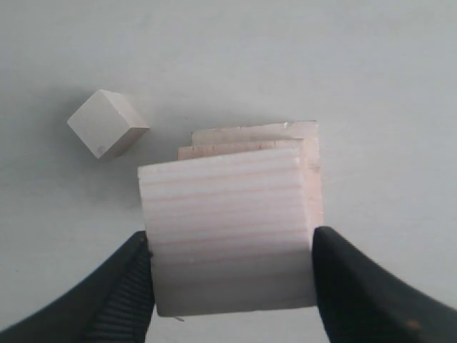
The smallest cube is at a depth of 28.2 cm.
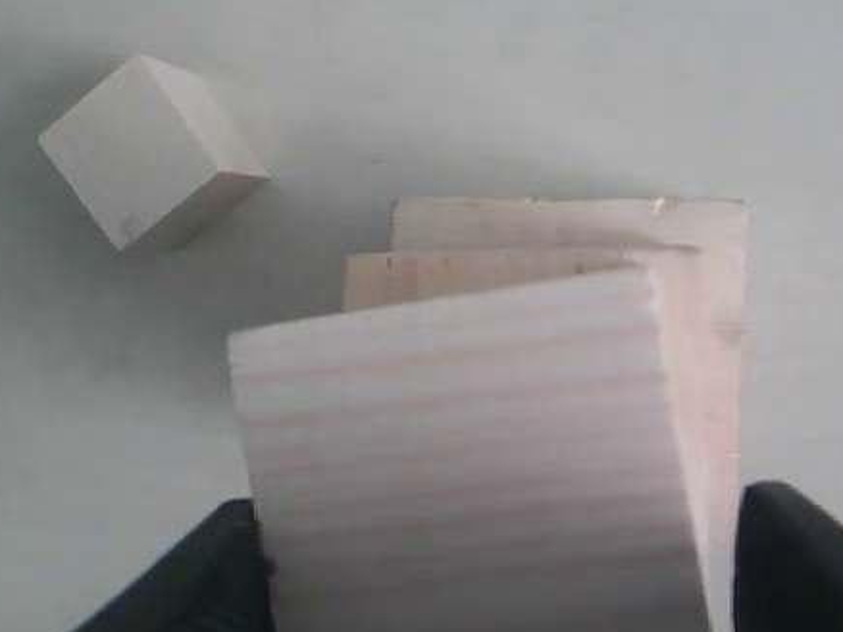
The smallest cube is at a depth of 27.1 cm.
